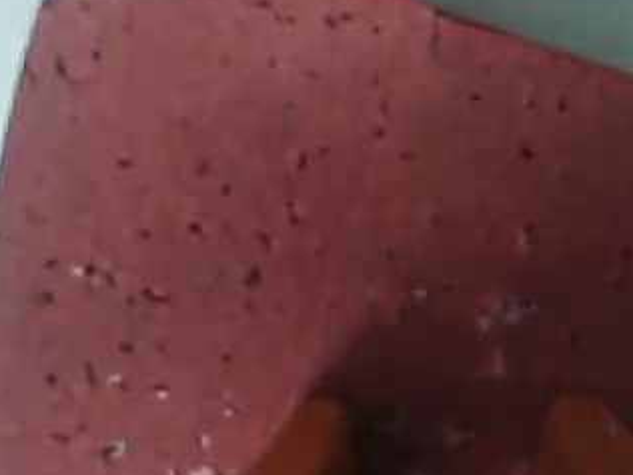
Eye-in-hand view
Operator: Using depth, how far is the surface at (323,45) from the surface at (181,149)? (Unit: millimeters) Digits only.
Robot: 20
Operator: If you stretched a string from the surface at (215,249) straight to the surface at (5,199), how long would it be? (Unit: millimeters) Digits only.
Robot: 24
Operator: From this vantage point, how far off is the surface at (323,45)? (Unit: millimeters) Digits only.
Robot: 108
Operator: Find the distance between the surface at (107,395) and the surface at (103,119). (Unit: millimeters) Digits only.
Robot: 33
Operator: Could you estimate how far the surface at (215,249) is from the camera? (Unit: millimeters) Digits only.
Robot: 116
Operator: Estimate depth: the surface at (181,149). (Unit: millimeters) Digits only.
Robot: 114
